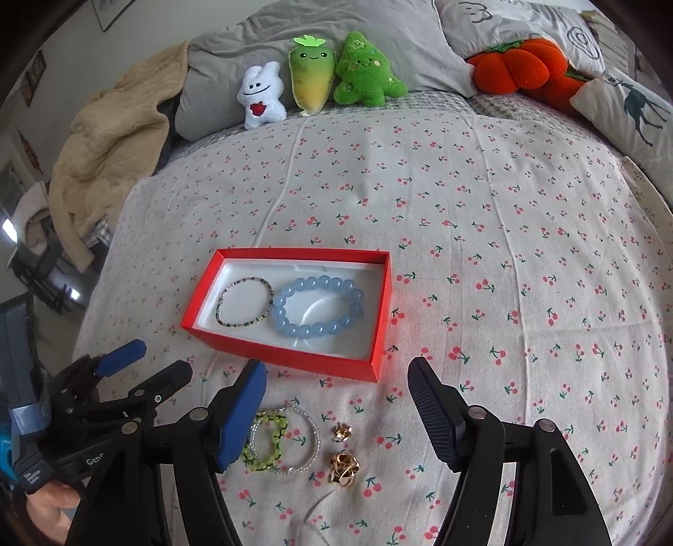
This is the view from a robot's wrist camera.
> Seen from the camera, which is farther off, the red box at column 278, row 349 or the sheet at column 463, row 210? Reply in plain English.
Looks like the sheet.
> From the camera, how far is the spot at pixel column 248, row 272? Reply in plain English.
Approximately 24.9 cm.
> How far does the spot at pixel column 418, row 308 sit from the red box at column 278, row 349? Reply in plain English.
Roughly 12.9 cm.
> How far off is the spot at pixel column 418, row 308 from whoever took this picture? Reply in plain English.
The depth is 22.8 cm.
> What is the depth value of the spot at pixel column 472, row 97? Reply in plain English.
48.7 cm.
